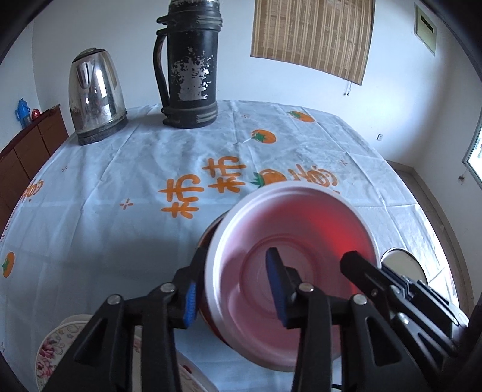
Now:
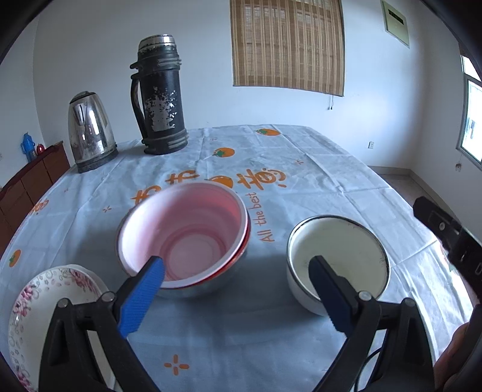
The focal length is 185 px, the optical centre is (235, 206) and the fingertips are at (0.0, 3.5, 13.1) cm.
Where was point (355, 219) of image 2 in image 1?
[397, 239]
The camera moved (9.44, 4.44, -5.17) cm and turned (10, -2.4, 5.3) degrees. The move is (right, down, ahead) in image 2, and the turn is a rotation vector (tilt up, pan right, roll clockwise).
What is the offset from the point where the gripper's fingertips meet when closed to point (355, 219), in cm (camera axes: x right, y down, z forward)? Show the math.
Match in image 1: (397, 239)
Lens distortion: too large to triangulate
Estimated depth ≈ 24.4 cm
Right of the camera ≈ 18.8 cm
Down from the camera ≈ 2.1 cm
Offset = (right, down, depth) - fingertips = (18.8, 2.1, 24.4) - (0.0, 3.5, 13.1) = (18.8, -1.4, 11.3) cm
Is that point where the fingertips would close? no
